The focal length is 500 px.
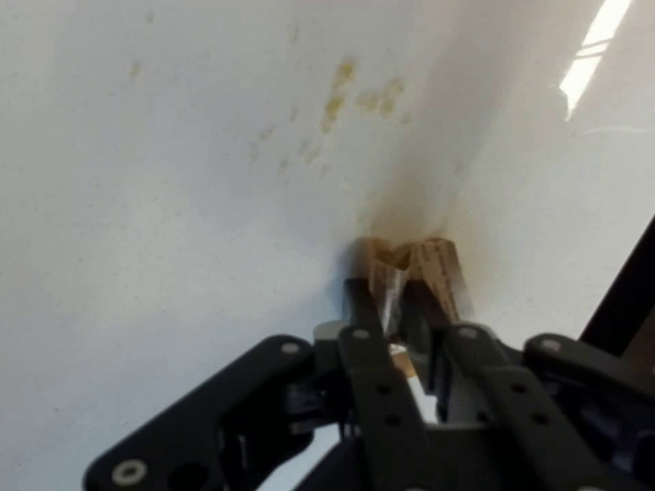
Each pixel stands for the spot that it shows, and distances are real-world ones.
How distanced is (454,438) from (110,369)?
12.4 cm

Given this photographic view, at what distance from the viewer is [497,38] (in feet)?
0.502

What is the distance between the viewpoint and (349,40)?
148 millimetres

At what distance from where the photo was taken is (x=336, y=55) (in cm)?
14.9

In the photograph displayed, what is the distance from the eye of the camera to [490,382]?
0.101m

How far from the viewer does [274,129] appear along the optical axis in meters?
0.153

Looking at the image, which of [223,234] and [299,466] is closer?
[223,234]

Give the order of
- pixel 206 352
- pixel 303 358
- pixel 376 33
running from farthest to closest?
pixel 206 352 → pixel 376 33 → pixel 303 358

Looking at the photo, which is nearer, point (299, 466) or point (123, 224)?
point (123, 224)

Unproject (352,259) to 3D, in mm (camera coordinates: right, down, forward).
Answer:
(8, 5, 168)

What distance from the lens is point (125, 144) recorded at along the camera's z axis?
0.149 m

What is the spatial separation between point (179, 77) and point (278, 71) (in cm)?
2.9

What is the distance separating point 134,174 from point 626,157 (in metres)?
0.157

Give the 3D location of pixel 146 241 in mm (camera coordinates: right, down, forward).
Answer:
(-58, -1, 158)

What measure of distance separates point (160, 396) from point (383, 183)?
0.107m

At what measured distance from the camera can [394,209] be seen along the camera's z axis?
6.48 inches

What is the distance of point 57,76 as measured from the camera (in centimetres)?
14.1
